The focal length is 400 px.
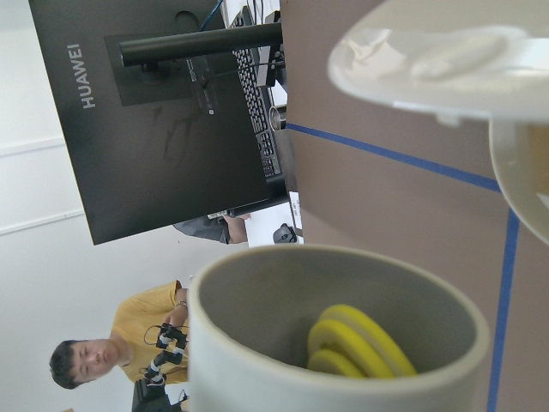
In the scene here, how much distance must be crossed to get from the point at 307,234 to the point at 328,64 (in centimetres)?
31.2

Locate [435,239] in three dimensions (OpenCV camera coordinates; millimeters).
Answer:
(169, 36, 419)

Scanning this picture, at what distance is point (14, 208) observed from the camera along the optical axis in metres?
2.194

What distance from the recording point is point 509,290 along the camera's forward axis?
35.0 centimetres

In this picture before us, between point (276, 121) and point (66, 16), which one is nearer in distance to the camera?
point (66, 16)

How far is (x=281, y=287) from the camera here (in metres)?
0.147

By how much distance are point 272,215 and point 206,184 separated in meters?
0.483

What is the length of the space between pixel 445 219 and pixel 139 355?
1.841 metres

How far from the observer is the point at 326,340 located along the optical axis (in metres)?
0.137

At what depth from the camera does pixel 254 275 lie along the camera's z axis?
14.1 centimetres

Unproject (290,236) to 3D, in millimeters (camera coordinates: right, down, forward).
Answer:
(39, 84, 1044)

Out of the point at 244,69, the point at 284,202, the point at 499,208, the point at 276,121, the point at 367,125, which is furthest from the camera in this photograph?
the point at 284,202

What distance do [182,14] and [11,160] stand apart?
1902 mm

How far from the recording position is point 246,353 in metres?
0.084

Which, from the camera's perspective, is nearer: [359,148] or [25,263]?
[359,148]

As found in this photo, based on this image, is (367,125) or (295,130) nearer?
(367,125)

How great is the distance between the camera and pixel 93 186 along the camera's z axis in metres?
0.634

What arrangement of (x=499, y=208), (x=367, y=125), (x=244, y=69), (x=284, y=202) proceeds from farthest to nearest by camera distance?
(x=284, y=202) → (x=244, y=69) → (x=367, y=125) → (x=499, y=208)

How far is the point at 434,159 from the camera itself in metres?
0.391

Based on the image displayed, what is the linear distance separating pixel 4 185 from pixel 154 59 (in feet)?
6.558

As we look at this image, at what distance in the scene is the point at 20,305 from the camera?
2.318m

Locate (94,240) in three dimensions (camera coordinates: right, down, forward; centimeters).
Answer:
(-28.6, 5.7, 62.9)

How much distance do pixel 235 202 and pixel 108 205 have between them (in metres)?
0.215
